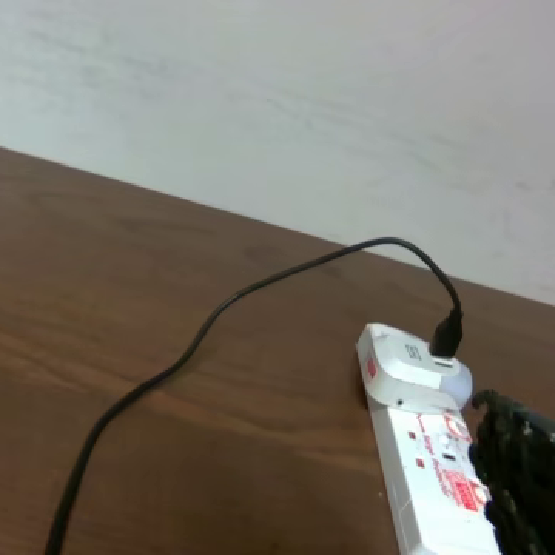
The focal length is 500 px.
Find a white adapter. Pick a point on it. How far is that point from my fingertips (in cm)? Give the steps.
Where the fingertips would meet: at (211, 458), depth ≈ 9.5 cm
White adapter: at (418, 384), depth ≈ 32.8 cm
Ahead = object depth - fingertip depth = 32.8 - 9.5 = 23.3 cm
Right of the fingertips ≈ 13.6 cm
Down from the fingertips ≈ 3.8 cm
Straight-line distance = √(ahead² + right² + down²) = √(23.3² + 13.6² + 3.8²) = 27.2 cm
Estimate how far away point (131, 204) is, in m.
0.540
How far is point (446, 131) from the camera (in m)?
0.542
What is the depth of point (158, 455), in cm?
28.3
